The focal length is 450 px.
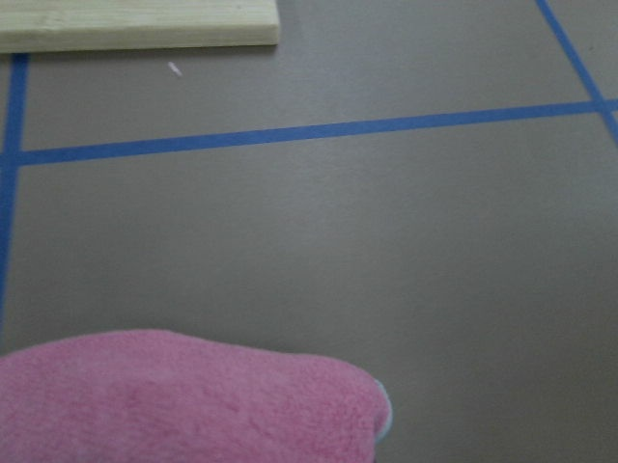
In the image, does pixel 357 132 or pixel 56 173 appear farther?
pixel 357 132

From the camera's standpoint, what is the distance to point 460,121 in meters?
0.302

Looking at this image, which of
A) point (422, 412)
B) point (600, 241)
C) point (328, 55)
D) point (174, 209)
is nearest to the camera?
point (422, 412)

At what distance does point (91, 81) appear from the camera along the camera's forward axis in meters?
0.282

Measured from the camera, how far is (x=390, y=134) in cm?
29.1

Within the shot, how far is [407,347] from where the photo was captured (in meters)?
0.232

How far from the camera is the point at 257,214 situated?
255 mm

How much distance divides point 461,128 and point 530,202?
0.066m

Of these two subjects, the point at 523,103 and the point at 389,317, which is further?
the point at 523,103

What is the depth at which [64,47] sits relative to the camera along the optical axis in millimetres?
285

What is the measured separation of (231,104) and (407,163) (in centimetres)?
11.8

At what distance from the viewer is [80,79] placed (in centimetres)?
28.1

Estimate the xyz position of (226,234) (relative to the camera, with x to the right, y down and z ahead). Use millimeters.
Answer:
(-46, 3, 247)

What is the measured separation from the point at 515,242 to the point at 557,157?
7.8cm

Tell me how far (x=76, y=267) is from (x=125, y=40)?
0.155 metres

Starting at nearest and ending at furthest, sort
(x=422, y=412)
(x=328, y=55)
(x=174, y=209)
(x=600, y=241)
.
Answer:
(x=422, y=412), (x=174, y=209), (x=600, y=241), (x=328, y=55)

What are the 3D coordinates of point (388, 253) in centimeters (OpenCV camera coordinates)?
(4.5, 1.3, 25.4)

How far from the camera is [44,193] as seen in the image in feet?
0.806

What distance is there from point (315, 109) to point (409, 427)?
19.6cm

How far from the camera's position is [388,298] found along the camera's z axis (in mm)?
242

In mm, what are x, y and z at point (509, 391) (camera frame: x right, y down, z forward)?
(102, 83, 229)

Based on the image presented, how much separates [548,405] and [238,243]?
0.183 metres

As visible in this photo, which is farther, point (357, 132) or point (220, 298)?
point (357, 132)
